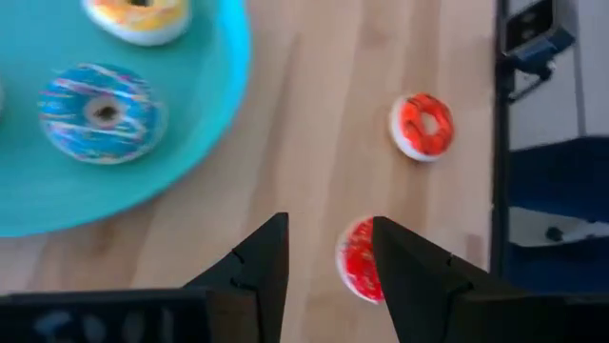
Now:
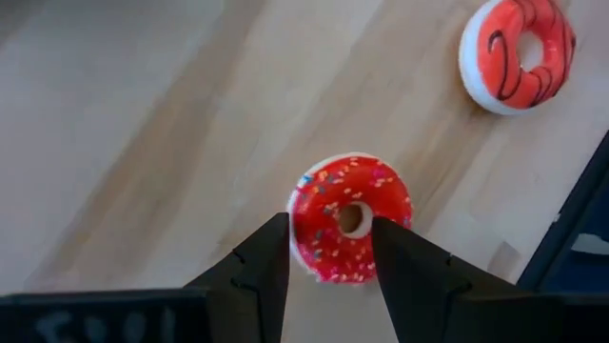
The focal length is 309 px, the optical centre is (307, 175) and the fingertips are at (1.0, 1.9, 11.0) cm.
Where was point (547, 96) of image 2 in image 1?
[449, 142]
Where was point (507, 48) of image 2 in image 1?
[417, 126]
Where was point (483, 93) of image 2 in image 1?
[416, 154]
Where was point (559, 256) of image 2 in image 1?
[506, 229]
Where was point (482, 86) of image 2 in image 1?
[413, 150]
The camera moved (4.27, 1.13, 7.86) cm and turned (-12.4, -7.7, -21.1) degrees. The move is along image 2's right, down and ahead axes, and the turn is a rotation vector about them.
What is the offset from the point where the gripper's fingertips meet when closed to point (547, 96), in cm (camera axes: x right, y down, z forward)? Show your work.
Same point in image 1: (449, 142)
Lens distortion: small
With the camera's turn undone = (449, 142) rotated by (12.4, 7.7, 21.1) degrees = (523, 137)
Disparity in y = 137 - 96 = 41 px
Pixels from centre = 137 - 175 = -38 px
Depth = (focal length * move down - pixels from centre * move ahead) / disparity = (309 * 1.13 - (-38) * 7.86) / 41 = (349.17 - (-298.68)) / 41 = 647.85 / 41 = 15.8 cm
Right of the camera ≈ 12.5 cm
Down from the camera ≈ -4.1 cm
Offset = (right, down, depth) - fingertips = (12.5, -4.1, 15.8) - (1.0, 1.9, 11.0) = (11.5, -6.0, 4.8) cm
Is that point where the fingertips would close? no
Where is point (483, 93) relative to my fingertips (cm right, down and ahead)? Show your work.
Same point in image 1: (416, 154)
Lens distortion: small
With the camera's turn undone = (416, 154) rotated by (12.4, 7.7, 21.1) degrees = (481, 136)
Disparity in y = 136 - 93 = 43 px
Pixels from centre = 136 - 175 = -39 px
Depth = (focal length * move down - pixels from centre * move ahead) / disparity = (309 * 1.13 - (-39) * 7.86) / 43 = (349.17 - (-306.54)) / 43 = 655.71 / 43 = 15.2 cm
Right of the camera = (x - centre x) * depth / focal length = (483 - 307) * 15.2 / 309 = 8.7 cm
Down from the camera = (y - centre y) * depth / focal length = (93 - 175) * 15.2 / 309 = -4.0 cm
Offset = (right, down, depth) - fingertips = (8.7, -4.0, 15.2) - (1.0, 1.9, 11.0) = (7.7, -5.9, 4.2) cm
Is that point where the fingertips would close? no
